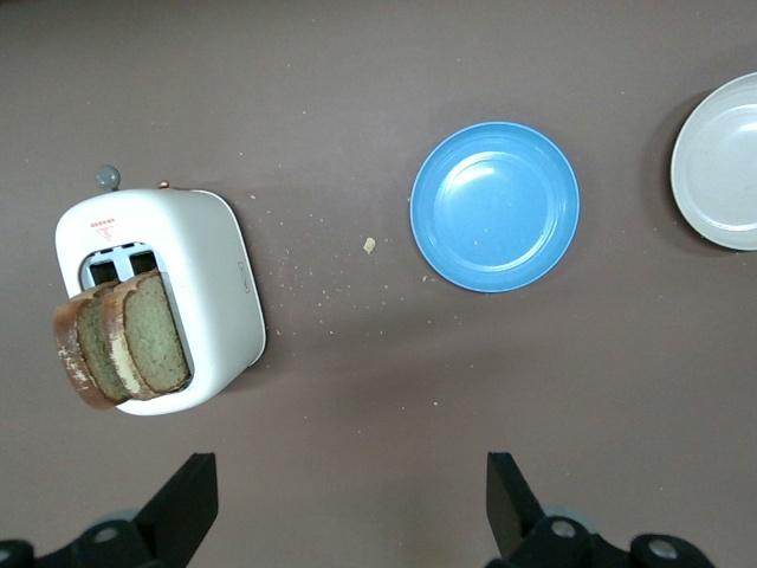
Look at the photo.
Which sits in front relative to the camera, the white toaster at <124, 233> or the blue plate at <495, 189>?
the white toaster

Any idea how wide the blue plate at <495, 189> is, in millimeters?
198 millimeters

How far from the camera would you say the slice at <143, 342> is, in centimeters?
39.6 centimeters

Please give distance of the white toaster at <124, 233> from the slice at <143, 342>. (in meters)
0.108 meters

